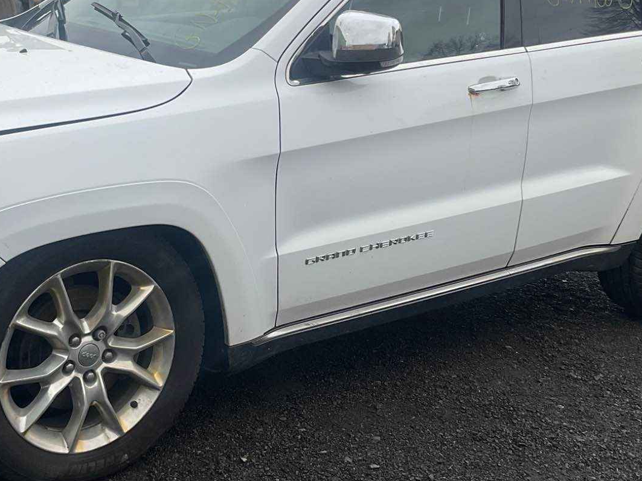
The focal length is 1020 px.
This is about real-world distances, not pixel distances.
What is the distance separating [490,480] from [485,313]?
1619 mm

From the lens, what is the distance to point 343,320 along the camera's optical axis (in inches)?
146

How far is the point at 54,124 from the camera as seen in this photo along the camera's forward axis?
2.88 meters

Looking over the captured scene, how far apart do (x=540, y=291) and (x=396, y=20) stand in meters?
2.51

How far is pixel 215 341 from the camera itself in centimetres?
346

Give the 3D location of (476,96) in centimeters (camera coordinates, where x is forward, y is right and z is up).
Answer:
(383, 57, 53)

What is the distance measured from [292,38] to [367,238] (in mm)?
749

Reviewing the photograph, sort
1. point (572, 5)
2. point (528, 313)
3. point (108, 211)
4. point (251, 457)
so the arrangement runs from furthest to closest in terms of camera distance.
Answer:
point (528, 313)
point (572, 5)
point (251, 457)
point (108, 211)

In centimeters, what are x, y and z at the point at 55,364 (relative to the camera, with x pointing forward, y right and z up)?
(305, -80, -37)

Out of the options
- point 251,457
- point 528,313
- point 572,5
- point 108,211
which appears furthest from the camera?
point 528,313

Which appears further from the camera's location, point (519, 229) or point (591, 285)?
point (591, 285)

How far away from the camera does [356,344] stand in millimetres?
4526

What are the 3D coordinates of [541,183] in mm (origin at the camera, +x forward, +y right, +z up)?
(4162, 874, 230)

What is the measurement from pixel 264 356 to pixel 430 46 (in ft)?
4.24

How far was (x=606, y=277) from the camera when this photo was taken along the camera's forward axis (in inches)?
196

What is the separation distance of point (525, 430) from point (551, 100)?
4.17 feet

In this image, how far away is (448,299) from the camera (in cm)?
407

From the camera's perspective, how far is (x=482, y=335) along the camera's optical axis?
188 inches

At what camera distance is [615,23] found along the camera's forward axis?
175 inches

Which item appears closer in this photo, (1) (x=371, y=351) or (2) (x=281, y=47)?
(2) (x=281, y=47)

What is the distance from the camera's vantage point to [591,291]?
219 inches

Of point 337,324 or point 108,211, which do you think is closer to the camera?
point 108,211

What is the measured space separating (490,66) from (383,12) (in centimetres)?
50
